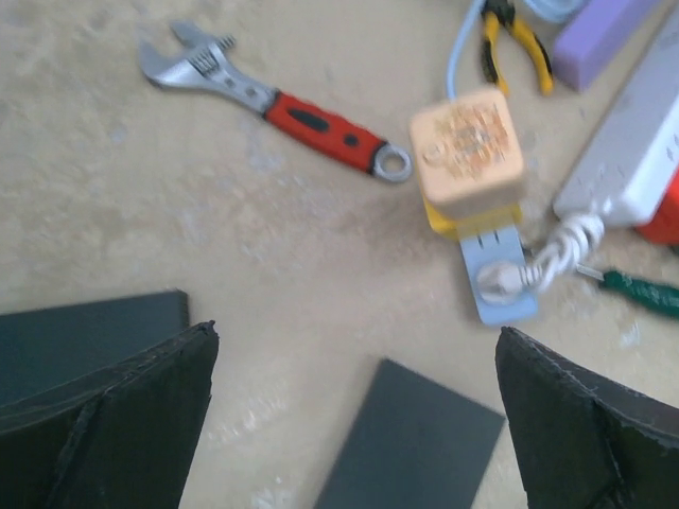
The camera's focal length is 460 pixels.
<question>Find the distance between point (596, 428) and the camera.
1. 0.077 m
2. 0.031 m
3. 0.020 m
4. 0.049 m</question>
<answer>1.</answer>
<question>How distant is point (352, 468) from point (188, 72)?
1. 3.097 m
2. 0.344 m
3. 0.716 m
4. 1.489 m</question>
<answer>2.</answer>
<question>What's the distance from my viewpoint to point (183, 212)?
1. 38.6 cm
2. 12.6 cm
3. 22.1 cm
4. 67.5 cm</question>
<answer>1.</answer>
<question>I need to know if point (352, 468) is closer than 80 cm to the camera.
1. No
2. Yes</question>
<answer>2.</answer>
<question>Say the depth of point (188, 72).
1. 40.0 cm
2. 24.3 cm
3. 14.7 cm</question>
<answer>1.</answer>
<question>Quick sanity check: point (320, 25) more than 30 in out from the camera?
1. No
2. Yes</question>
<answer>1.</answer>
